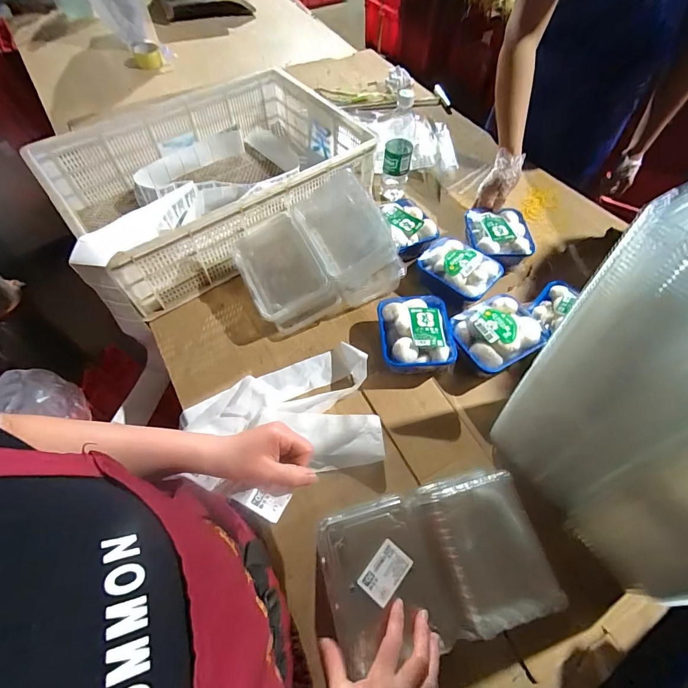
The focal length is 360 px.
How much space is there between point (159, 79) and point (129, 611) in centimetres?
149.1

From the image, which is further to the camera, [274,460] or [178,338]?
[178,338]

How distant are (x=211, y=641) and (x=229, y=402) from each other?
35.8 cm

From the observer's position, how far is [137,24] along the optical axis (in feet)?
4.379

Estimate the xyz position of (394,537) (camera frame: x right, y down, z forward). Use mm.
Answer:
(63, 243, 455)

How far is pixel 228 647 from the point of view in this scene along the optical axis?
230 mm

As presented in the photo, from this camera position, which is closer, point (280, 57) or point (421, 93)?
point (421, 93)

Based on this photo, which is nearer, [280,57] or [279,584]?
[279,584]

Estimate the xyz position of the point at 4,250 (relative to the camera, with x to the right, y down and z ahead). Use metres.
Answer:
(-1.671, -0.462, 1.784)

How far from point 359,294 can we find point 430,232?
0.682 feet

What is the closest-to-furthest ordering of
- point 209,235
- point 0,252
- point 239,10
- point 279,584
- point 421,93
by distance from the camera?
point 279,584
point 209,235
point 421,93
point 239,10
point 0,252

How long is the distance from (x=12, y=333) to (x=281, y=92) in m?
1.307

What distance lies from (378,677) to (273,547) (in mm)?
183

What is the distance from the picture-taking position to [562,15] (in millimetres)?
758

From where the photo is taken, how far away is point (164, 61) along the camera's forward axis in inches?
47.87

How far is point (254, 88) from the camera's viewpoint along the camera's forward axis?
3.057 feet

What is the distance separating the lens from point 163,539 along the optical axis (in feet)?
0.691

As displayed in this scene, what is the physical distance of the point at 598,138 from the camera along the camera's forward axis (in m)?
0.987

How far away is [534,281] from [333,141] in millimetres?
584

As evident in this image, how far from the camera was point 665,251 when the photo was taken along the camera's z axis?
0.266 meters

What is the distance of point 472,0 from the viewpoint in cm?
190.5

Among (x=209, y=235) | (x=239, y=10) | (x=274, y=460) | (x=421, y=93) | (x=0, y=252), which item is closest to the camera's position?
(x=274, y=460)

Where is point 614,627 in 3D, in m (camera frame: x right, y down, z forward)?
(0.348, 0.365, 0.467)
